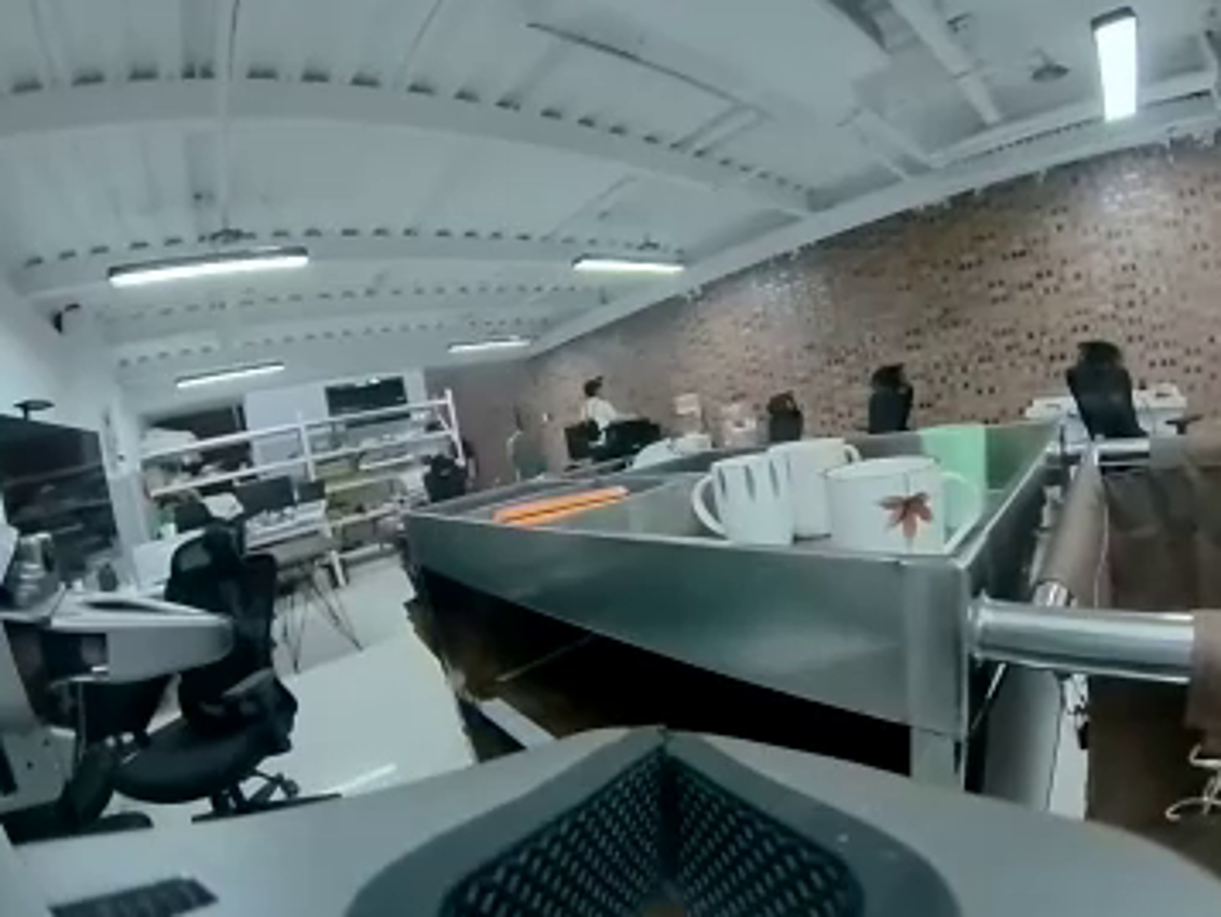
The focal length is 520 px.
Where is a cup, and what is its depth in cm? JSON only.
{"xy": [747, 484], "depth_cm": 50.2}
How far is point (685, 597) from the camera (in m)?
0.288
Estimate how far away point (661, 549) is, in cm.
29.4
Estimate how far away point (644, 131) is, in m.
2.907
